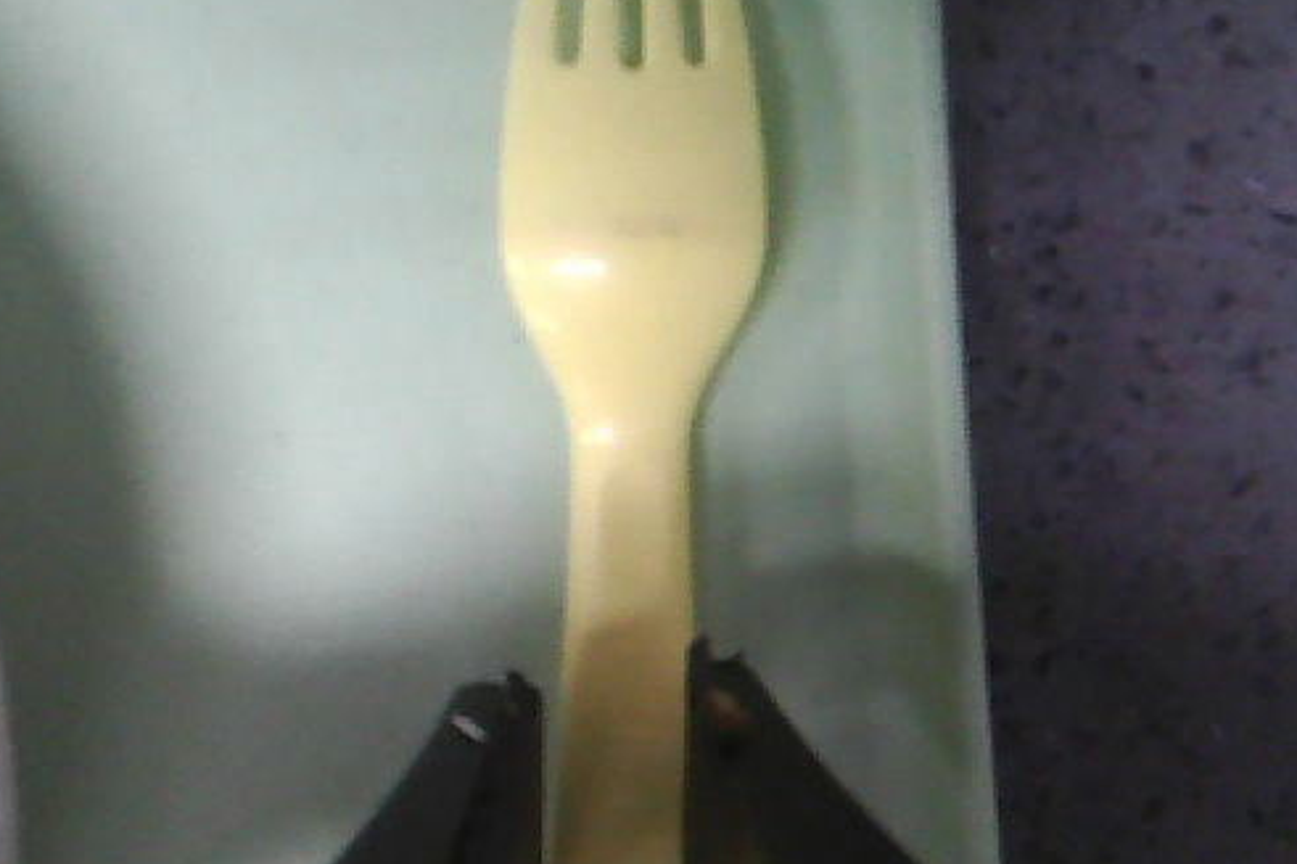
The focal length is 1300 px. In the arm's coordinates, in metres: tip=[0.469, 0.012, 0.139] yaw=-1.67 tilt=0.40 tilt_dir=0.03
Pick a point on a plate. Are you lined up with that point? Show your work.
Plate: at (143, 91)
Spot straight below the gripper: (620, 756)
Gap right in the image ≈ -0.049 m
Gap up in the image ≈ 0.067 m
Image right, in the arm's axes = (cos(yaw), sin(yaw)) = (cos(-1.67), sin(-1.67)) = (-0.099, -0.995)
Image up, in the arm's axes = (-sin(yaw), cos(yaw)) = (0.995, -0.099)
Move = gap right × image right + gap up × image up = -0.049 × (-0.099, -0.995) + 0.067 × (0.995, -0.099) = (0.072, 0.042) m
New position = tip + move = (0.469, 0.012) + (0.072, 0.042) = (0.541, 0.054) m
Distance to move = √(0.072² + 0.042²) = 0.083 m
Lined up (within 0.02 m)? 0.083 ≥ 0.02, so no
